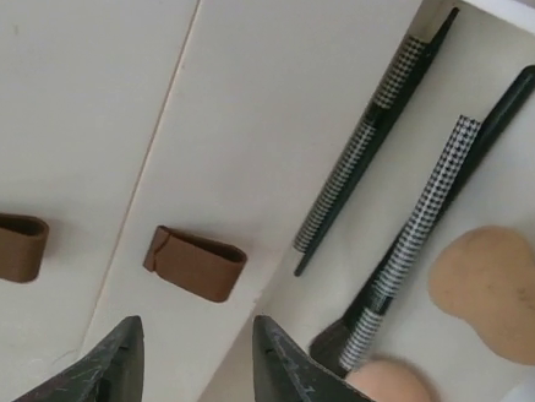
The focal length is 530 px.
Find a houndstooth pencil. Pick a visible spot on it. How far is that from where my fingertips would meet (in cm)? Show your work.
Where the fingertips would meet: at (199, 326), depth ≈ 14.9 cm
Houndstooth pencil: at (420, 224), depth ≈ 23.9 cm
Forward = object depth - fingertip depth = 23.9 - 14.9 = 9.0 cm
Right of the fingertips ≈ 9.8 cm
Down from the fingertips ≈ -3.3 cm
Straight-line distance = sqrt(forward^2 + right^2 + down^2) = sqrt(9.0^2 + 9.8^2 + (-3.3)^2) = 13.7 cm
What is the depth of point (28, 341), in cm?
21.0
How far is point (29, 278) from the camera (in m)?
0.18
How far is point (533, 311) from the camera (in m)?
0.17
